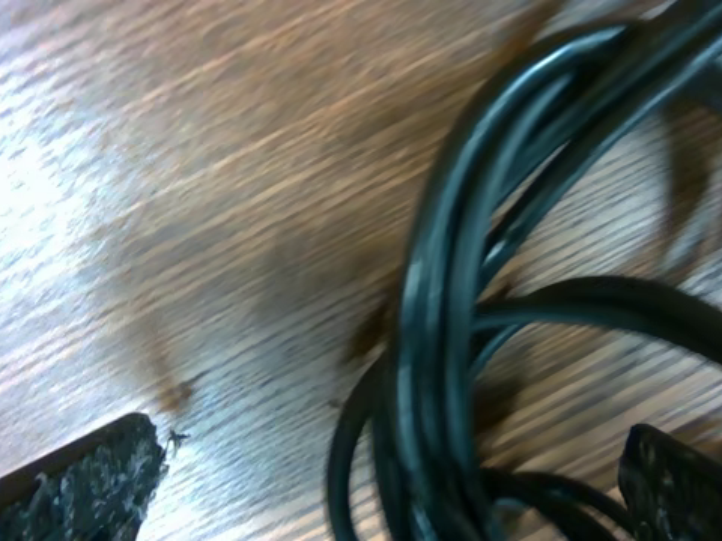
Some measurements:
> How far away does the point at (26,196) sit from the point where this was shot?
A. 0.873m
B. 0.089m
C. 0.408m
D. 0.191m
B
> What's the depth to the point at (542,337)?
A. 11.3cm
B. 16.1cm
A
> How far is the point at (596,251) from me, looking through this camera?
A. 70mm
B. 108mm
B
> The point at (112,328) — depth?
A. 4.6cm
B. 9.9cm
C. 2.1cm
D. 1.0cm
B
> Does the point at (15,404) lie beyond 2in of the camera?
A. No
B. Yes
B
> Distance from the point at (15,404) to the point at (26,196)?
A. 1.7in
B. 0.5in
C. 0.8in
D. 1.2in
A
